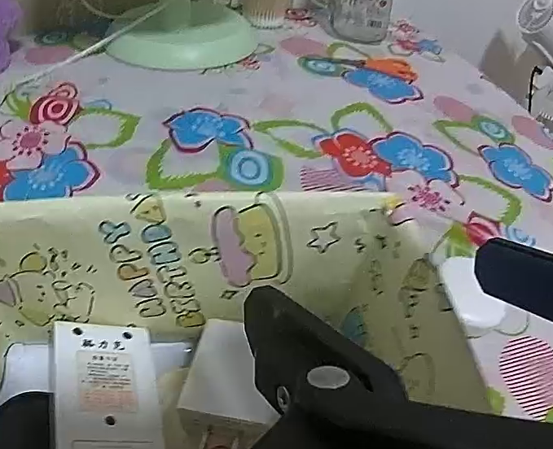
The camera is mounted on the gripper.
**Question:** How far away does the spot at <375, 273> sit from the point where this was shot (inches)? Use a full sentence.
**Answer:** The z-distance from the camera to the spot at <375, 273> is 8.5 in.

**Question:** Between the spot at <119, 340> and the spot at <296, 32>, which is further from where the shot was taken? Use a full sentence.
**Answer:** Measured from the camera, the farther of the spot at <296, 32> and the spot at <119, 340> is the spot at <296, 32>.

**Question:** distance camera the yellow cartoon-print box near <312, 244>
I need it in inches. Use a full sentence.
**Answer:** The yellow cartoon-print box near <312, 244> lies at roughly 8.3 in from the camera.

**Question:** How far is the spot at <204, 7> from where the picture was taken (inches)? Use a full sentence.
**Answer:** From the lens, the spot at <204, 7> is about 22.5 in away.

